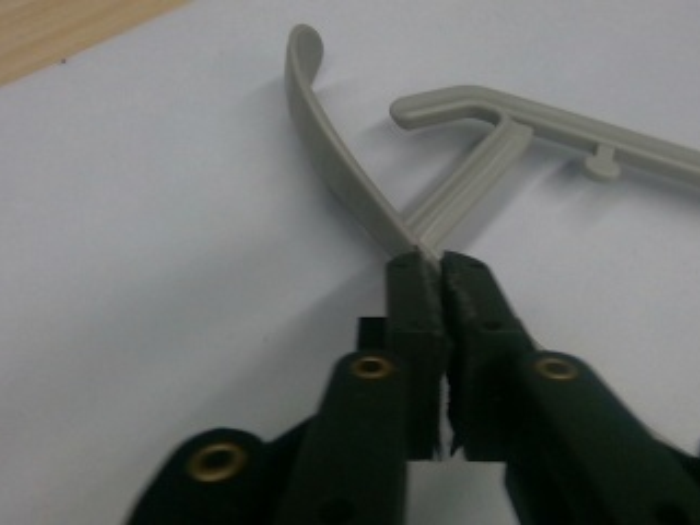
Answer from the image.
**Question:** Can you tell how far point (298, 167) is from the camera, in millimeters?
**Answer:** About 153mm from the camera.

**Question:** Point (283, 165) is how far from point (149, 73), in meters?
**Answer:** That's roughly 0.066m.

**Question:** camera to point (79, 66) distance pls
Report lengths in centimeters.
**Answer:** 18.0cm, roughly.

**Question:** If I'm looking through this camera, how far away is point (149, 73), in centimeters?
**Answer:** Close to 17.6cm.

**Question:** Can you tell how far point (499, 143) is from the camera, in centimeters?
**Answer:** Depth: 13.6cm.

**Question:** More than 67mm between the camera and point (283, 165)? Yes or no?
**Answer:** yes

